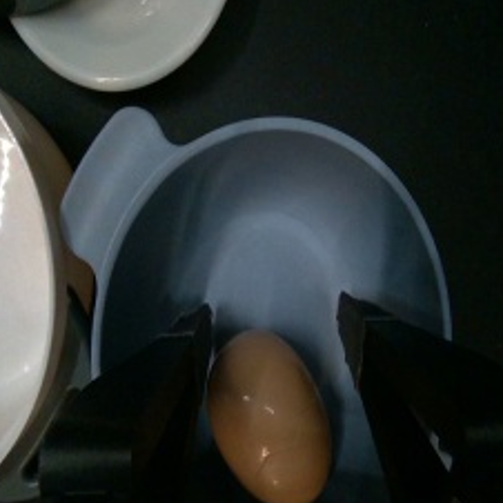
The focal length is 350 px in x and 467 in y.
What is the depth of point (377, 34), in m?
0.164
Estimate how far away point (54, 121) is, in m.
0.159
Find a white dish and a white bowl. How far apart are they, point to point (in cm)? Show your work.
White dish: pixel (116, 38), depth ≈ 15.2 cm
White bowl: pixel (5, 328), depth ≈ 15.8 cm
Offset across the image ≈ 11.0 cm
Depth offset = 15.8 − 15.2 = 0.6 cm
Straight-line distance = √(offset across the image² + depth offset²) = √(11.0² + 0.6²) = 11.0 cm
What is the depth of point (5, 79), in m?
0.156
